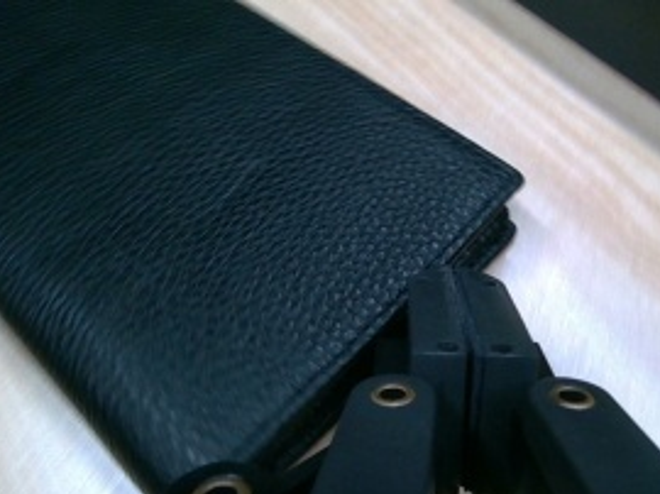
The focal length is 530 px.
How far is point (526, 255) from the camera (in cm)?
12.3
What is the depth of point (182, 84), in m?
0.129
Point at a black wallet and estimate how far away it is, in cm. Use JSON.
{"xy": [194, 201], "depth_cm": 10.8}
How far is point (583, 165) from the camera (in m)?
0.135
